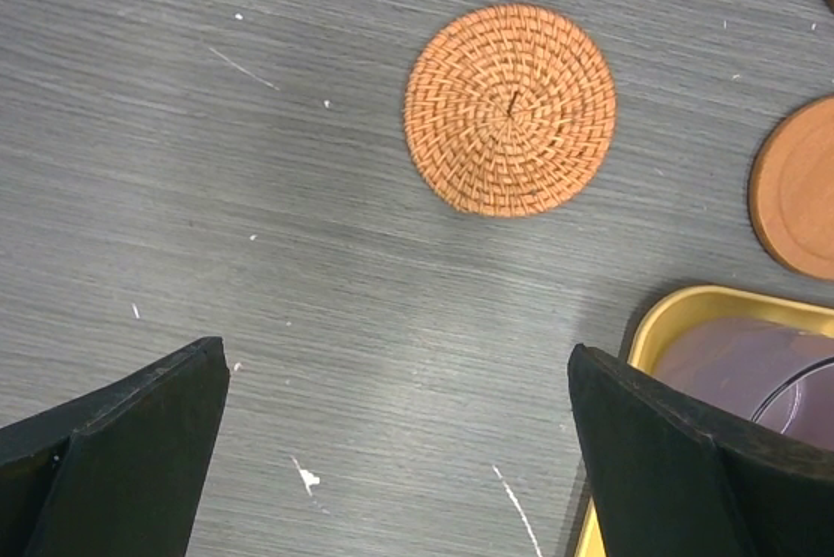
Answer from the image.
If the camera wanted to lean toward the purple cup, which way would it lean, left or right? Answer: Right.
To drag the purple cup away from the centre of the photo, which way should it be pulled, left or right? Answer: Right.
